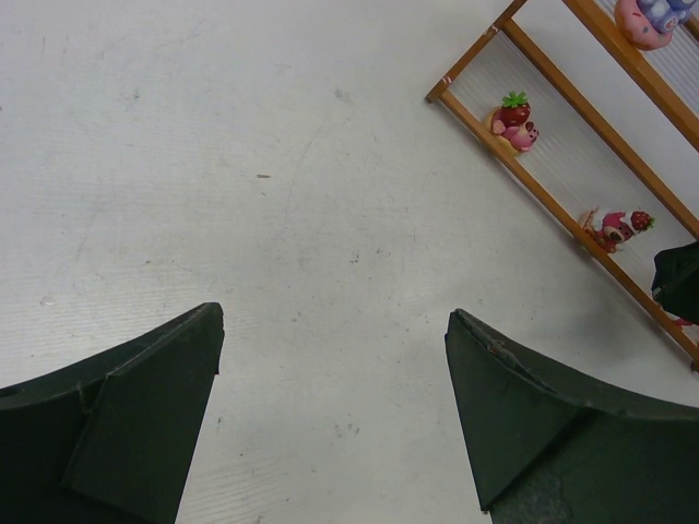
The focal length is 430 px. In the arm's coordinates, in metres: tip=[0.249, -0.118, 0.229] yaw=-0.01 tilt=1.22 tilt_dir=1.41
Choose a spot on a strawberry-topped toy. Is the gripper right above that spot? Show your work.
Strawberry-topped toy: pixel (513, 115)
Going straight down, the gripper lands at: (239, 362)
Error right in the image ≈ 0.255 m
Error up in the image ≈ 0.266 m
Image right, in the arm's axes = (cos(yaw), sin(yaw)) = (cos(-0.01), sin(-0.01)) = (1.000, -0.010)
Image up, in the arm's axes = (-sin(yaw), cos(yaw)) = (0.010, 1.000)
Move = error right * image right + error up * image up = 0.255 * (1.000, -0.010) + 0.266 * (0.010, 1.000) = (0.258, 0.263) m
Target = tip + move = (0.249, -0.118) + (0.258, 0.263) = (0.507, 0.145) m
Distance to move = sqrt(0.258^2 + 0.263^2) = 0.368 m
Lined up (within 0.02 m)? 0.368 >= 0.02, so no
